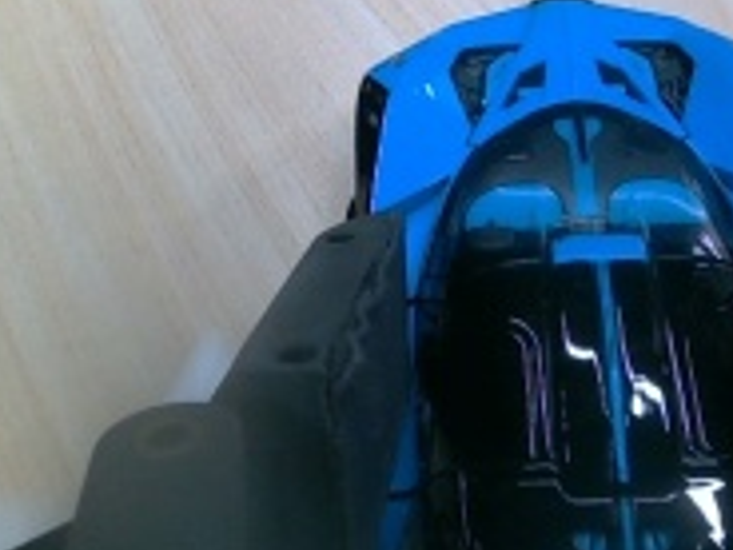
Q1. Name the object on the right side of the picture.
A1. It is a blue and black toy car.

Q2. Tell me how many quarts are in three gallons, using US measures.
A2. There are 12 quarts in three US gallons.

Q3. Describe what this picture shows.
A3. A glossy blue and black toy car sits on a light wood-grain surface, with a dark grey gripper part beside it.

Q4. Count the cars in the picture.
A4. One car.

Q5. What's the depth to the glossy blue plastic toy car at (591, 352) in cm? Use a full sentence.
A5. The glossy blue plastic toy car at (591, 352) lies at roughly 8.5 centimetres from the camera.

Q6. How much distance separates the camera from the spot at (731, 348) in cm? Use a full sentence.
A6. From the viewpoint of this photo, the spot at (731, 348) is 8.5 centimetres away.

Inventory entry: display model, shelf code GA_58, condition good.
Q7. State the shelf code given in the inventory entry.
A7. The shelf code is GA_58.

